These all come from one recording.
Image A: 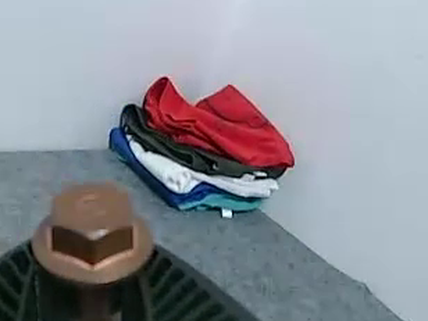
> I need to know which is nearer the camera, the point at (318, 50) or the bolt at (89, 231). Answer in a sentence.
The nearer one is the bolt at (89, 231).
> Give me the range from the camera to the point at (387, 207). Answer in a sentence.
The depth is 28.7 inches.
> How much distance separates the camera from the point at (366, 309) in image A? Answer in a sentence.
The camera is 27.7 inches from the point at (366, 309) in image A.
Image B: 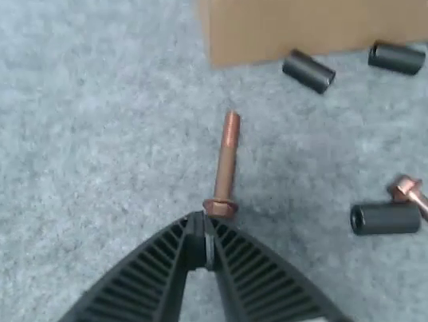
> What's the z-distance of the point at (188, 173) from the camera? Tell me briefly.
9.0 inches from the camera.
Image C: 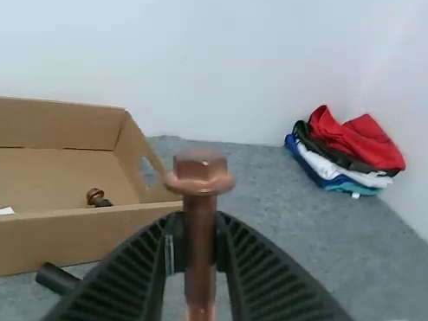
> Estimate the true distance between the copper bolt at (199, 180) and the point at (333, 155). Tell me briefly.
Close to 25.2 inches.
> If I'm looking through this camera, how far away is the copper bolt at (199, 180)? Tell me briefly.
Approximately 4.2 inches.
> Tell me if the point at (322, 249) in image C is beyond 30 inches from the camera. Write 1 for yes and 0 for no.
0
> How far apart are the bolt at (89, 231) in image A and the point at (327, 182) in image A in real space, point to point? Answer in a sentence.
That's roughly 27.0 inches.
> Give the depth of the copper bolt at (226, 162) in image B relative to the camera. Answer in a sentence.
I'd say 8.7 inches.
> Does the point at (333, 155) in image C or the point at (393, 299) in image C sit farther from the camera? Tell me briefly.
Probably the point at (333, 155) in image C.
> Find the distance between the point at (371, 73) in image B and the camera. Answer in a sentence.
It's 10.4 inches away.
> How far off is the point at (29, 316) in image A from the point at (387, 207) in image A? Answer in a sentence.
It's about 26.0 inches.
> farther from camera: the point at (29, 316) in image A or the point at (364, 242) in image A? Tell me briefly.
the point at (364, 242) in image A
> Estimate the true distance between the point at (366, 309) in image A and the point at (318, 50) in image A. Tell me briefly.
~11.7 inches
